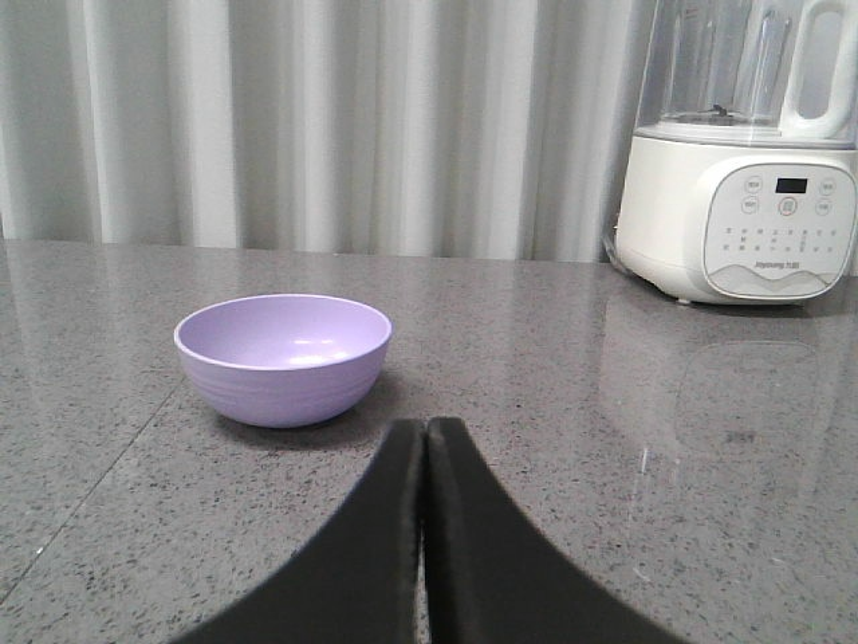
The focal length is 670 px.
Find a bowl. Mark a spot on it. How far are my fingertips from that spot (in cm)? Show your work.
Where the fingertips would meet: at (430, 467), depth ≈ 12.0 cm
Bowl: at (284, 356), depth ≈ 47.8 cm
Forward = object depth - fingertip depth = 47.8 - 12.0 = 35.8 cm
Right of the fingertips ≈ -10.4 cm
Down from the fingertips ≈ 1.0 cm
Straight-line distance = sqrt(forward^2 + right^2 + down^2) = sqrt(35.8^2 + (-10.4)^2 + 1.0^2) = 37.3 cm
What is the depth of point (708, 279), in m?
0.662
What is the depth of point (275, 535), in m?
0.322
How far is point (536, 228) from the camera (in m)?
0.907
